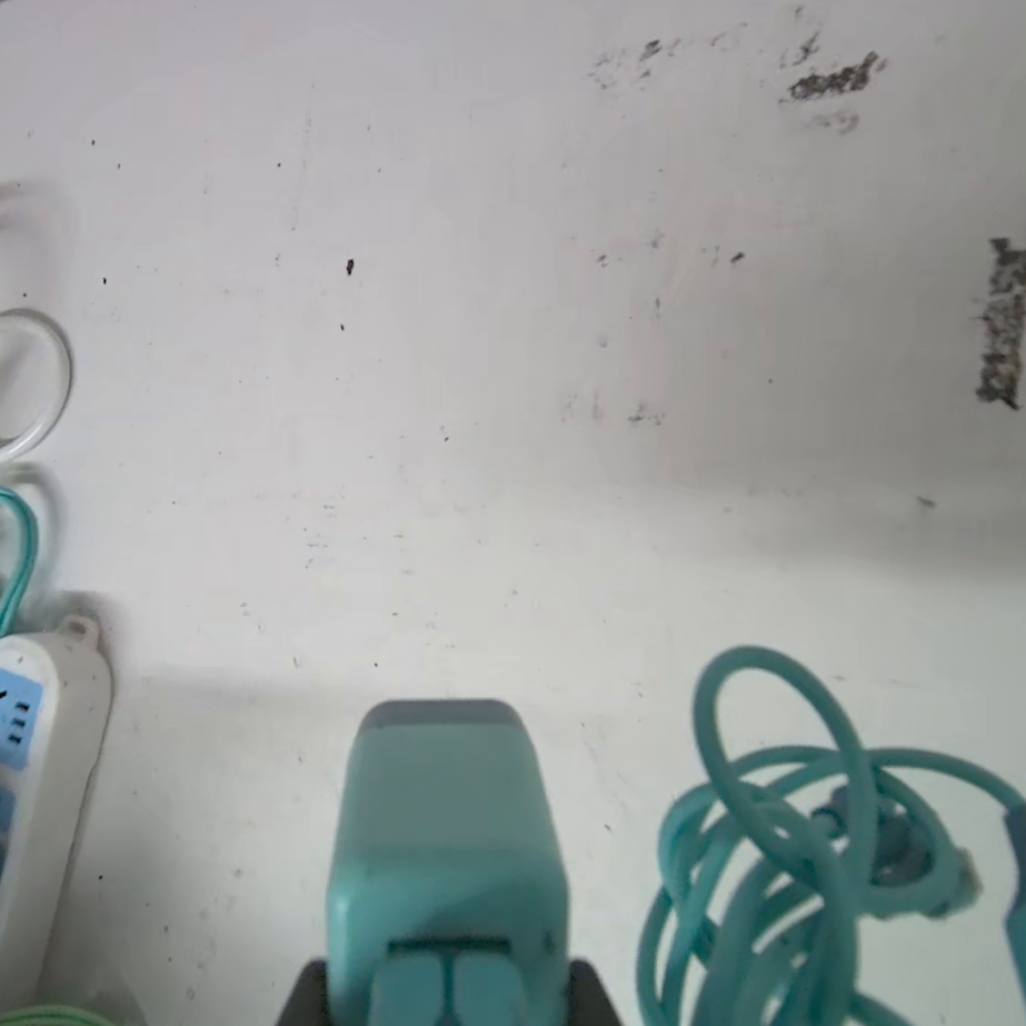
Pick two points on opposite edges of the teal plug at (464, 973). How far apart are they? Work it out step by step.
Physical span ≈ 2.4 cm
Endpoints: (328, 973), (568, 973)
Span in the image = 568 − 328 = 240 px
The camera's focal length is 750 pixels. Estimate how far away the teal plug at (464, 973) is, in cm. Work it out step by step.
Depth = focal length × physical span ÷ span in the image = 750 × 2.4 ÷ 240 = 7.5 cm
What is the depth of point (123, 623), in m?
0.328
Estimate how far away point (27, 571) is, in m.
0.345
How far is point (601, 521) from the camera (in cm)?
25.1
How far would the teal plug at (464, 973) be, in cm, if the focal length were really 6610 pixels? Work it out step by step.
Depth = focal length × physical span ÷ span in the image = 6610 × 2.4 ÷ 240 = 66.1 cm
